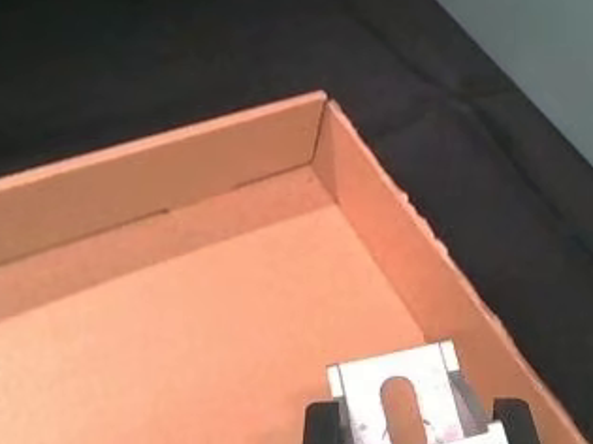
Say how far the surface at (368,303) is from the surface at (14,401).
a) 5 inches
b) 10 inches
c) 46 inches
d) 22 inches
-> a
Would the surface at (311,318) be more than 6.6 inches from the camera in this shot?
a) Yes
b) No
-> a
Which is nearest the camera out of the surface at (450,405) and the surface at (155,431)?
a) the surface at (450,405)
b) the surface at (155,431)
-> a
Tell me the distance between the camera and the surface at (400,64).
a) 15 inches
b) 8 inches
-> a
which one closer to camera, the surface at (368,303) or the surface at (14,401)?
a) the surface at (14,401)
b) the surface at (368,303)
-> a
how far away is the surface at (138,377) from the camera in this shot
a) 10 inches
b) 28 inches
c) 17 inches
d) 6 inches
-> a
